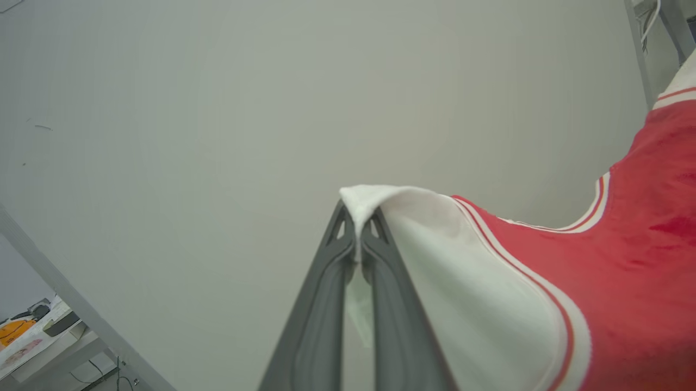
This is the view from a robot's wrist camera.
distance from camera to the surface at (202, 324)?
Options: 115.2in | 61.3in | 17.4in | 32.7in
17.4in
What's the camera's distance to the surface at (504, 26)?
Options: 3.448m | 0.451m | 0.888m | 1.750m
0.451m
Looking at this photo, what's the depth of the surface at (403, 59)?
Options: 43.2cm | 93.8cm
43.2cm
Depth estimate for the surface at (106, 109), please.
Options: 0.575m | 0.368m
0.368m
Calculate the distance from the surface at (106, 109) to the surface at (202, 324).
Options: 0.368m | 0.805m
0.368m
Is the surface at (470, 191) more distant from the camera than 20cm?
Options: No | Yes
Yes
